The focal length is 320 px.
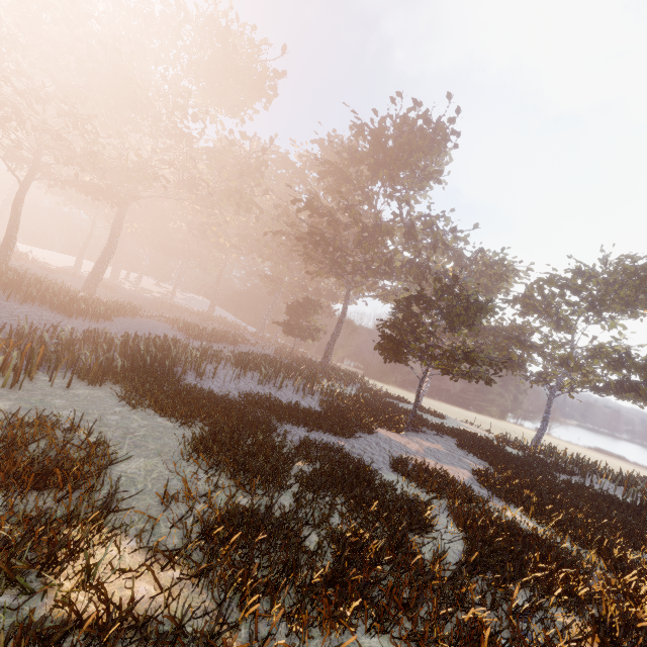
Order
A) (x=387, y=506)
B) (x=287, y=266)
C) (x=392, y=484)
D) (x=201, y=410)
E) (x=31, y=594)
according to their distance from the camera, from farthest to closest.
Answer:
(x=287, y=266) → (x=201, y=410) → (x=392, y=484) → (x=387, y=506) → (x=31, y=594)

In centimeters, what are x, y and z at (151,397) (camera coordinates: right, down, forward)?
(-562, 242, 1055)

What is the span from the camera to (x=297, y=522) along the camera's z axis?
5.62 metres

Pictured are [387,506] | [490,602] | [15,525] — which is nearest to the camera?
[15,525]

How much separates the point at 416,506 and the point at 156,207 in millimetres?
57111

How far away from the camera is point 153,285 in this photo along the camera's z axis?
256 ft

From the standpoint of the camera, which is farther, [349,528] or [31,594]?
[349,528]

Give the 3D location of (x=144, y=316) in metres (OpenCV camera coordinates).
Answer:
(-20.94, -0.77, 37.75)

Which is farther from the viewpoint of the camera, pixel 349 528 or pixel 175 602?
pixel 349 528

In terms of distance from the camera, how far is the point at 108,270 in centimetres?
7619

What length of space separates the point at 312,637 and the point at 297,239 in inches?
1035

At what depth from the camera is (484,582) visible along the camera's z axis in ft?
19.8

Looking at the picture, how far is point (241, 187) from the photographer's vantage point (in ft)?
122

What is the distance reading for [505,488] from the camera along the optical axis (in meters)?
11.1

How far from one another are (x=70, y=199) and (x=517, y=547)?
59.6 meters

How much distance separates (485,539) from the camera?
7.42 m

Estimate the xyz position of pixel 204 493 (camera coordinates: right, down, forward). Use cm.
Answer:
(-219, 313, 595)

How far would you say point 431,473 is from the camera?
1084 centimetres

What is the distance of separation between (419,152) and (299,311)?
68.4 feet

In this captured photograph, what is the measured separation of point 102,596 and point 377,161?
3430 centimetres

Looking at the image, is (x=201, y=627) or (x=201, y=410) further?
(x=201, y=410)

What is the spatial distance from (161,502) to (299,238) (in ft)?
80.8

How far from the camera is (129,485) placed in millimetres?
5789
